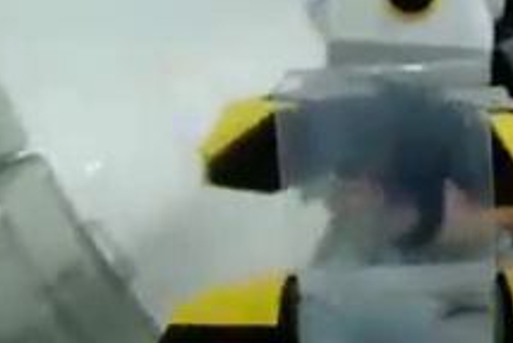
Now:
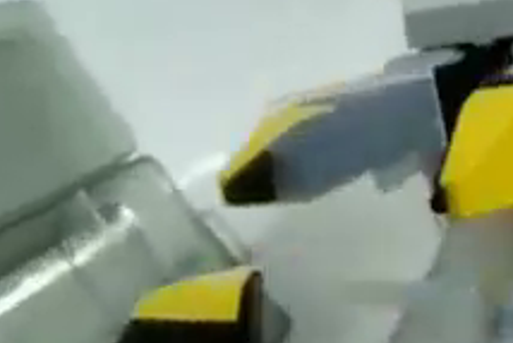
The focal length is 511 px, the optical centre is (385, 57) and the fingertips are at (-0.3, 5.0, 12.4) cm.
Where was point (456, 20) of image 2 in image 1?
[384, 55]
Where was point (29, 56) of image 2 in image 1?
out of view
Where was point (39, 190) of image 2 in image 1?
out of view
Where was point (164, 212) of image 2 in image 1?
[48, 214]
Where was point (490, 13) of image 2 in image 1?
[416, 53]
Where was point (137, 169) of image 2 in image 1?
[26, 166]
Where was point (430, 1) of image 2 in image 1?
[363, 33]
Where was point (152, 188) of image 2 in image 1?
[38, 188]
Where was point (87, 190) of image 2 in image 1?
out of view
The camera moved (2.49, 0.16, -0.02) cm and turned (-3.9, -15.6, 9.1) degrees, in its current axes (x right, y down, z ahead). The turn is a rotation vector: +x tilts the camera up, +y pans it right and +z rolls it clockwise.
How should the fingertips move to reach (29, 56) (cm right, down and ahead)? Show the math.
In image 1: out of view, so can't triangulate
Estimated depth ≈ 24.0 cm
Right of the camera ≈ -20.3 cm
Down from the camera ≈ -0.1 cm
Offset = (right, down, depth) - fingertips = (-20.3, -0.1, 24.0) - (-0.3, 5.0, 12.4) = (-20.0, -5.1, 11.6) cm
Would the fingertips close on that exact spot? no
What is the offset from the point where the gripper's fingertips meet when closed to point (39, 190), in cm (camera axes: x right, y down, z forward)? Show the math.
In image 1: out of view, so can't triangulate
Estimated depth ≈ 20.1 cm
Right of the camera ≈ -16.9 cm
Down from the camera ≈ 6.5 cm
Offset = (right, down, depth) - fingertips = (-16.9, 6.5, 20.1) - (-0.3, 5.0, 12.4) = (-16.6, 1.5, 7.7) cm
Would the fingertips close on that exact spot? no
